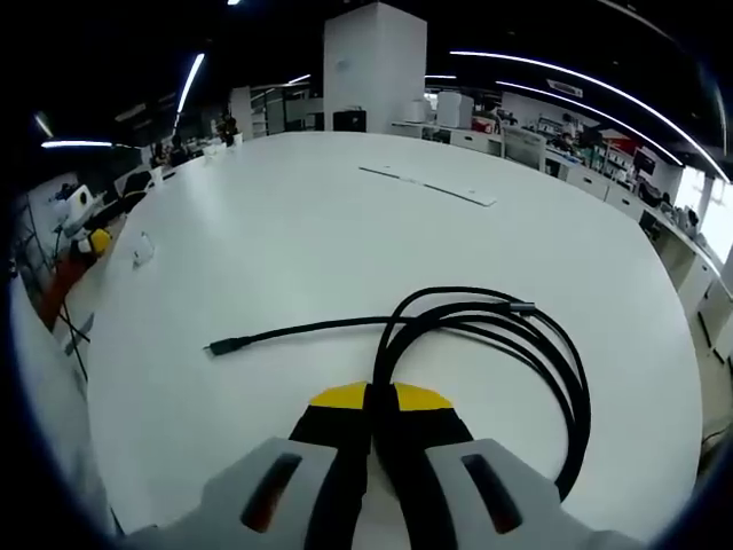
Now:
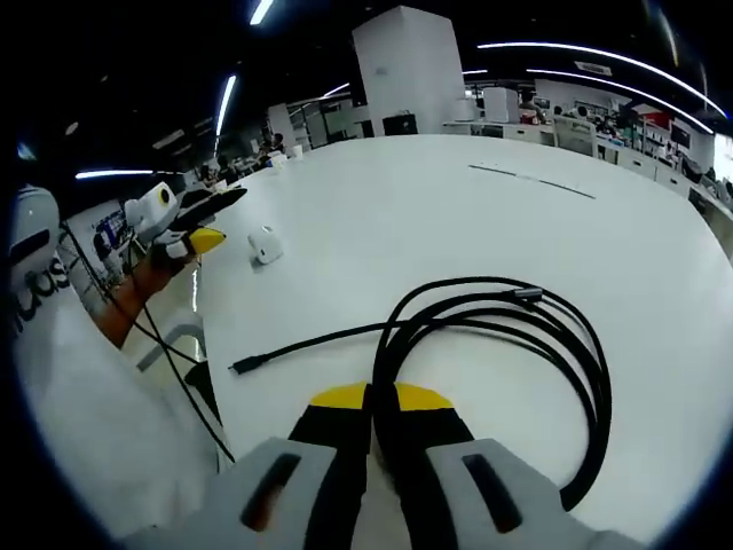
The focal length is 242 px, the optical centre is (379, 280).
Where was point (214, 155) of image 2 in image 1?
[173, 132]
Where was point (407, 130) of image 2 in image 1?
[355, 126]
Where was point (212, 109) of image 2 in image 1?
[177, 85]
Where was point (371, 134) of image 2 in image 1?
[321, 127]
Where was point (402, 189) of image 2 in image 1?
[271, 193]
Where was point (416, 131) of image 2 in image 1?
[364, 128]
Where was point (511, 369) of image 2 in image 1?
[217, 386]
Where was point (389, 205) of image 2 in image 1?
[246, 211]
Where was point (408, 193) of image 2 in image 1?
[272, 197]
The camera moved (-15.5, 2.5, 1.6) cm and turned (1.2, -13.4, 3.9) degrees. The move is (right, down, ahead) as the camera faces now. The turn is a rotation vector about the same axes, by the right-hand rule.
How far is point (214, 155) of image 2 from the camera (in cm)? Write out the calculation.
Same point in image 1: (173, 132)
Lens distortion: too large to triangulate
Estimated depth: about 449.6 cm
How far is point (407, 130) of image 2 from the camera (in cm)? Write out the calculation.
Same point in image 1: (355, 126)
Lens distortion: too large to triangulate
Estimated depth: about 256.9 cm
